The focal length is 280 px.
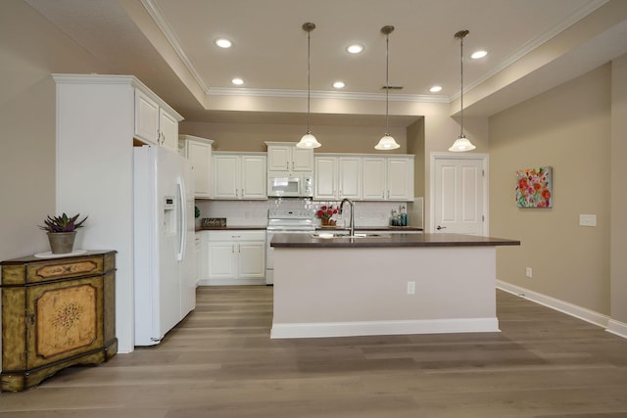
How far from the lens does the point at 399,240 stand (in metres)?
2.77

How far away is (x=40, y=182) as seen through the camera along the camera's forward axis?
7.39ft

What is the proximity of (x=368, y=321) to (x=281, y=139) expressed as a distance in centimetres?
359

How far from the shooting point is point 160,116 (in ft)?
9.58

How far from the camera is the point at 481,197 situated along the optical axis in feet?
15.5

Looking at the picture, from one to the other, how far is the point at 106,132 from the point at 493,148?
5220 millimetres

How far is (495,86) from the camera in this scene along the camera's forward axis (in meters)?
3.77

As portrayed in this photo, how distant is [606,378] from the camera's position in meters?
2.04

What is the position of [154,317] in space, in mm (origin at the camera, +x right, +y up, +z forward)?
(-1414, -966, 2514)

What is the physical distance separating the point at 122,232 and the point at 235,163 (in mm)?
2628

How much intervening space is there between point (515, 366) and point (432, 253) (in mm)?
1081

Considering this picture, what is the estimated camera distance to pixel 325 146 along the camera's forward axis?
533 cm

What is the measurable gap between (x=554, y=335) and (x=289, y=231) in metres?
3.51

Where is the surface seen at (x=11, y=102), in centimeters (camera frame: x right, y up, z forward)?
(-219, 78, 205)

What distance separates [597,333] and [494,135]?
3.05 metres

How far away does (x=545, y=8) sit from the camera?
103 inches

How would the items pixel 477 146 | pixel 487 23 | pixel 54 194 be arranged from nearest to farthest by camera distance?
pixel 54 194
pixel 487 23
pixel 477 146

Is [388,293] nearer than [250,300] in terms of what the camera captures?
Yes

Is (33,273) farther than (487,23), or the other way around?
(487,23)

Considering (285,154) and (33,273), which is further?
(285,154)

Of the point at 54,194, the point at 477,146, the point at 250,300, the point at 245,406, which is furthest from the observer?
the point at 477,146

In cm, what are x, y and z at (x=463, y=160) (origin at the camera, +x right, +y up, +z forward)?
(250, 81, 471)

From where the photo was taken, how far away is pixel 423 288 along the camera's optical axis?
2840 mm
